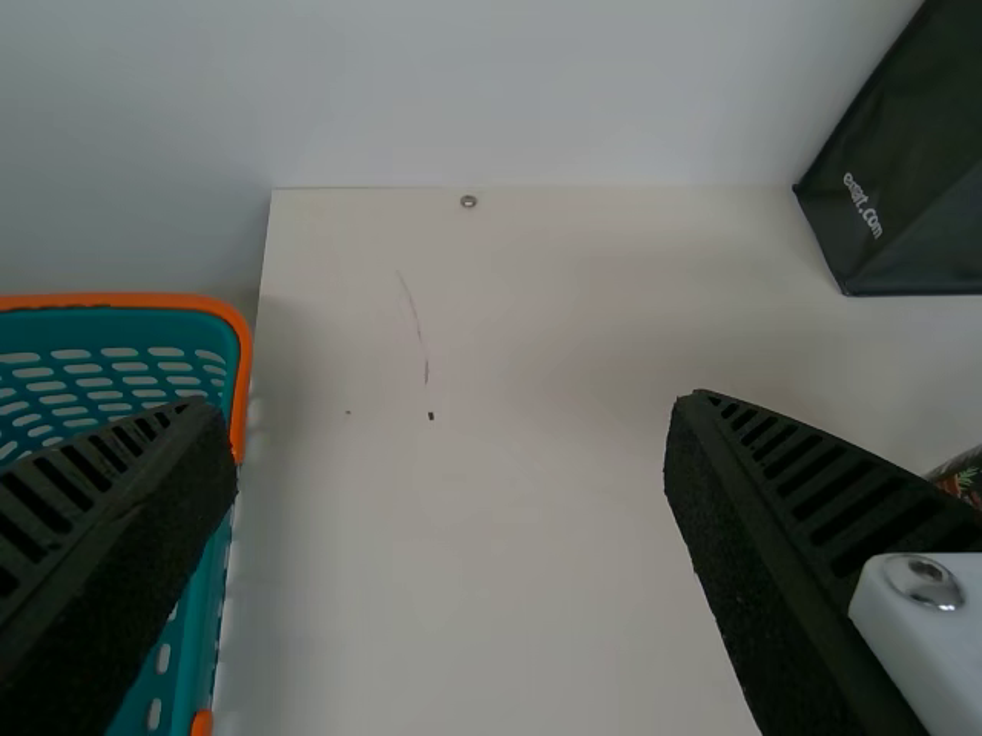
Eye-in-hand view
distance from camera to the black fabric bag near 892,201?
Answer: 459 millimetres
